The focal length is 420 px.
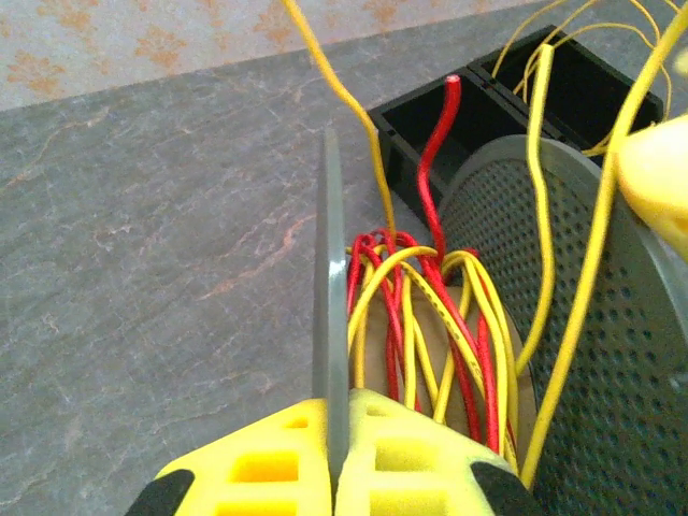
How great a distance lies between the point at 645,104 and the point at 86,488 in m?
0.582

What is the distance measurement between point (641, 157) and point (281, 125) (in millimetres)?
441

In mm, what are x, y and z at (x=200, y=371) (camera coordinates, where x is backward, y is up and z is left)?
(-354, -94, 116)

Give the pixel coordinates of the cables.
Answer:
(457, 334)

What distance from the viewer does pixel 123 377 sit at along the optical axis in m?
0.352

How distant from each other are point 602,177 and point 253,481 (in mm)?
97

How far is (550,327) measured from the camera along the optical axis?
0.381 feet

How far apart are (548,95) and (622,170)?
1.512 ft

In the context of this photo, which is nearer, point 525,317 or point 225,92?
point 525,317

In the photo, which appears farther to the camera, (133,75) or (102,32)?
(133,75)

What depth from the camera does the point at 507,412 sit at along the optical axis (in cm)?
11.0

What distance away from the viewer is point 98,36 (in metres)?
0.467

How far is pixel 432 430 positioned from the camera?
73 mm

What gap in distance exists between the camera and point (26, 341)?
36.7 cm

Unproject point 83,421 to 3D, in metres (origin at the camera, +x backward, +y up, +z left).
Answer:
(-0.336, -0.131, 0.205)

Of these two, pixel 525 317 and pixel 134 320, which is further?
pixel 134 320

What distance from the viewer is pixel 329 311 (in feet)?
0.230

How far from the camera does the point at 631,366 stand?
0.088m
